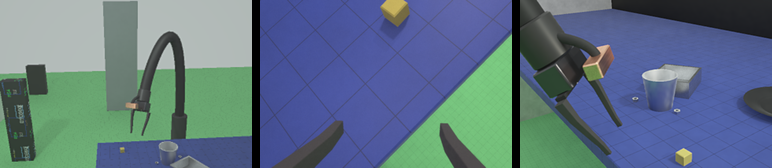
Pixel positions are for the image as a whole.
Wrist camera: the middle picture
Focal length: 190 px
How far is it, along the gripper's heading, from the fingertips to the cube, in metres? Return JSON.
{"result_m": 0.067}
Does the robot need to move its hand up or down, as its camera sees things, to point at the cube? Return JSON.
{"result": "up"}
